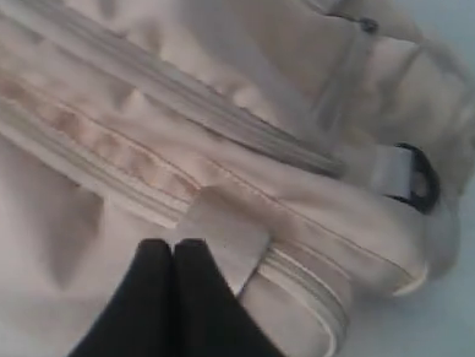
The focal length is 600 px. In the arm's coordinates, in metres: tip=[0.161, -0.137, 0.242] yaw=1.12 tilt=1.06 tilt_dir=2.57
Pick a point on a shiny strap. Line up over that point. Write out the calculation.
Shiny strap: pixel (234, 236)
Going straight down, the gripper lands: below the image
Error right in the image ≈ 0.051 m
Error up in the image ≈ 0.072 m
Image right, in the arm's axes = (cos(yaw), sin(yaw)) = (cos(1.12), sin(1.12)) = (0.436, 0.900)
Image up, in the arm's axes = (-sin(yaw), cos(yaw)) = (-0.900, 0.436)
Move = error right · image right + error up · image up = 0.051 · (0.436, 0.900) + 0.072 · (-0.900, 0.436) = (-0.043, 0.077) m
Target = tip + move = (0.161, -0.137) + (-0.043, 0.077) = (0.118, -0.060) m
Distance to move = √((-0.043)² + 0.077²) = 0.088 m
Lined up before moving (within 0.02 m)? 0.088 ≥ 0.02, so no
